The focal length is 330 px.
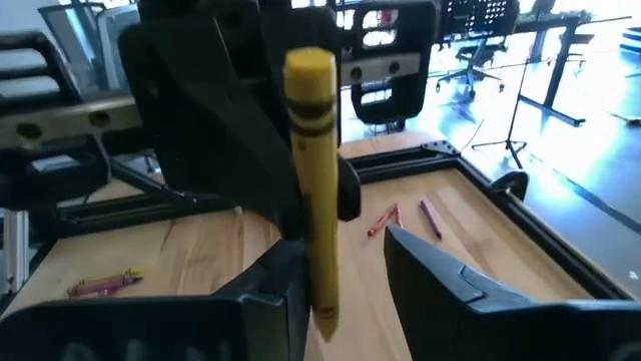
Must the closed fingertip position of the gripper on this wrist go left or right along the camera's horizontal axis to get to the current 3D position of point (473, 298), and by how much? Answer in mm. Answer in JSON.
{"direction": "right", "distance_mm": 17}

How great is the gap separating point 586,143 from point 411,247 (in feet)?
9.720

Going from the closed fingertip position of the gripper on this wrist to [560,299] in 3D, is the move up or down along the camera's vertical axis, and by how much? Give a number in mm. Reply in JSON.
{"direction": "down", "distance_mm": 120}

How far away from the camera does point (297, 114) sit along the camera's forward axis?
6.0cm

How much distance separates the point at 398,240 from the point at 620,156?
2.863m

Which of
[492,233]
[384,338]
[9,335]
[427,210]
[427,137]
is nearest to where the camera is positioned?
[9,335]

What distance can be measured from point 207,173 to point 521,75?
11.945 feet

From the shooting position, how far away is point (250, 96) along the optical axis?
0.297 ft

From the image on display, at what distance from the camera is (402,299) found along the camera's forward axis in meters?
0.089

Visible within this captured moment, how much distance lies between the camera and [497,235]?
46.9 centimetres

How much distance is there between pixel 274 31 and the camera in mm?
109

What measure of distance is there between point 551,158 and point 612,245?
2.779 feet

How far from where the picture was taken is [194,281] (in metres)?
0.443

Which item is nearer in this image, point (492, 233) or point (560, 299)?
point (560, 299)

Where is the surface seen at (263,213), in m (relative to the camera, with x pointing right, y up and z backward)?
(-0.016, -0.008, -0.085)

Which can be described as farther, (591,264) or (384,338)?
(591,264)

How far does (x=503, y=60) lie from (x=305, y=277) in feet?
12.299

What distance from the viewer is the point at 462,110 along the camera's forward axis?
296.9cm

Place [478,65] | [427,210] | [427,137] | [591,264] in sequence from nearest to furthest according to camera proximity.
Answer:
[591,264] → [427,210] → [427,137] → [478,65]

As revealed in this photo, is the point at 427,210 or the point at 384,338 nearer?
the point at 384,338

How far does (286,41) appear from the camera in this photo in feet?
0.358

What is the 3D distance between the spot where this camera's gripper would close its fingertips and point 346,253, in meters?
0.368

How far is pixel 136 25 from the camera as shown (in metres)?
0.095

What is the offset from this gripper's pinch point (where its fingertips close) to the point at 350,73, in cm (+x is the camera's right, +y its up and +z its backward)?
(0.0, 6.7, -3.8)

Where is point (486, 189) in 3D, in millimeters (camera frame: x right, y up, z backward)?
(270, -14, -547)

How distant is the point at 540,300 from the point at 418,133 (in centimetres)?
44.9

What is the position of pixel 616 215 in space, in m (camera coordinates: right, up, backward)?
(1.552, -0.183, -1.718)
